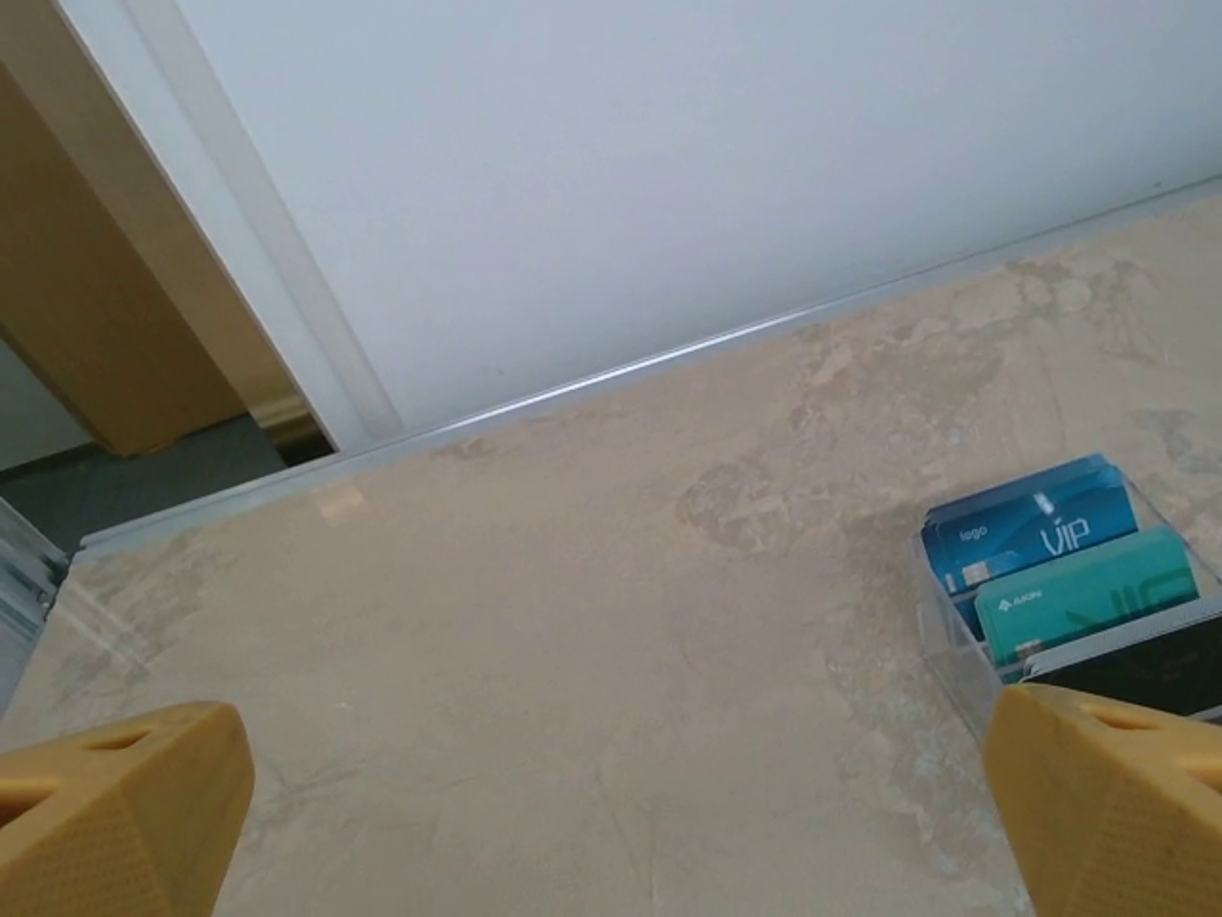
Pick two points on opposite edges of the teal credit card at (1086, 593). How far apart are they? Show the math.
Actual span ≈ 9.3 cm
Endpoints: (983, 630), (1188, 557)
Span in pixels = √((1188 - 983)² + (630 - 557)²) = 218 px
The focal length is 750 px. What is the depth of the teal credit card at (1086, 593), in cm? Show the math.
Depth = focal length × actual span / span in pixels = 750 × 9.3 / 218 = 32.0 cm
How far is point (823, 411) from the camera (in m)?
0.501
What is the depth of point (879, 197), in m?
0.630
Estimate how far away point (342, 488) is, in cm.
56.4
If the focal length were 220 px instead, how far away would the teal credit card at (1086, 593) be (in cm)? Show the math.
Depth = focal length × actual span / span in pixels = 220 × 9.3 / 218 = 9.4 cm
